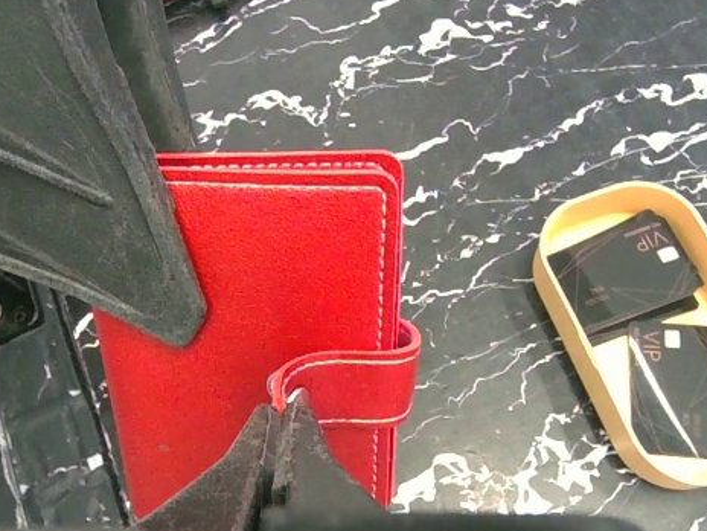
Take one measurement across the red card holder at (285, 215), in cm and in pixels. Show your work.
Physical size ≈ 7.5 cm
Edge pixels: (100, 339), (403, 321)
Size in the image = √((403 - 100)² + (339 - 321)²) = 304 px
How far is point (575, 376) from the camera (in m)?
0.428
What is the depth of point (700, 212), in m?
0.454
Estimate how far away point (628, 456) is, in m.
0.389
